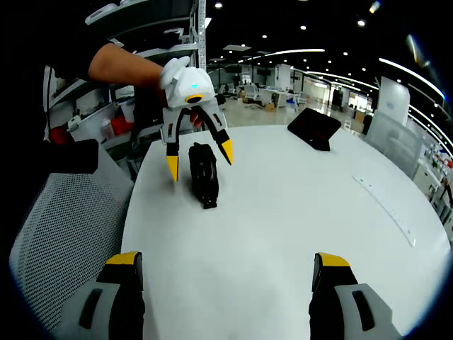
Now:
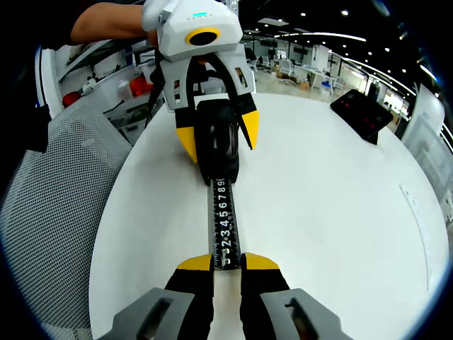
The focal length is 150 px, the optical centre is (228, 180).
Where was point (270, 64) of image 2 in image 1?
[236, 90]
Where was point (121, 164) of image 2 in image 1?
[129, 194]
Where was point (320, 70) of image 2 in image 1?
[284, 89]
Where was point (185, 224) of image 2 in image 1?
[193, 224]
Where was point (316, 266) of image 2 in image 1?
[284, 235]
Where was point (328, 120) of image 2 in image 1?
[286, 139]
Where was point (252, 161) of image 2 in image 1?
[230, 180]
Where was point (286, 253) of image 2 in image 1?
[261, 230]
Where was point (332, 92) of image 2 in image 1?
[297, 108]
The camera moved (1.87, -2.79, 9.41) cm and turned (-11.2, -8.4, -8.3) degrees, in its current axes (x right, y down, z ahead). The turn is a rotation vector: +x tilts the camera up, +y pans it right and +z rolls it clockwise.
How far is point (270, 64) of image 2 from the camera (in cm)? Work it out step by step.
Same point in image 1: (236, 90)
Lens distortion: too large to triangulate
Estimated depth: about 376.2 cm
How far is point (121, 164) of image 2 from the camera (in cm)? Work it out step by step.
Same point in image 1: (129, 194)
Lens distortion: too large to triangulate
Estimated depth: about 23.6 cm
